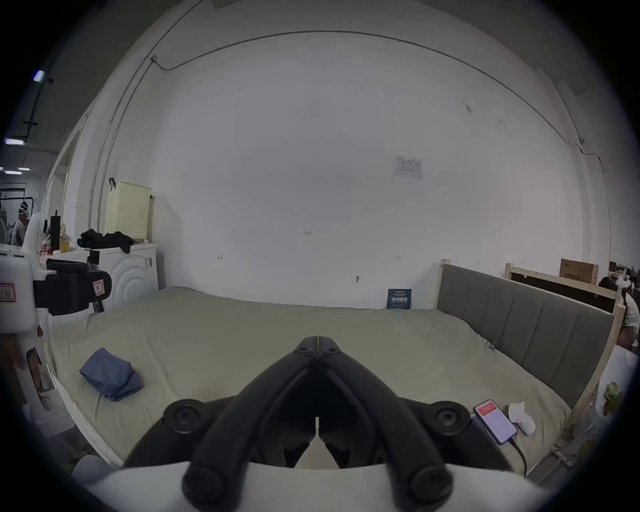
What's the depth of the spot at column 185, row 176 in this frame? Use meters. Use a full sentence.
Relative to the camera, the spot at column 185, row 176 sits at a depth of 1.212 meters.

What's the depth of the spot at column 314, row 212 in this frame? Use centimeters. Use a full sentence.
From the viewpoint of this photo, the spot at column 314, row 212 is 119.5 centimeters away.

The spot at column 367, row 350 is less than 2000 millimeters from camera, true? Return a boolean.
true

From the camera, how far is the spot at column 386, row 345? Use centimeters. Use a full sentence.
Measured from the camera, the spot at column 386, row 345 is 69.8 centimeters away.

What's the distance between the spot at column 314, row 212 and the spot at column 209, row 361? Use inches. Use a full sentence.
The spot at column 314, row 212 and the spot at column 209, row 361 are 39.4 inches apart.

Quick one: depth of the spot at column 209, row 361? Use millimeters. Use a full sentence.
Relative to the camera, the spot at column 209, row 361 sits at a depth of 505 millimeters.

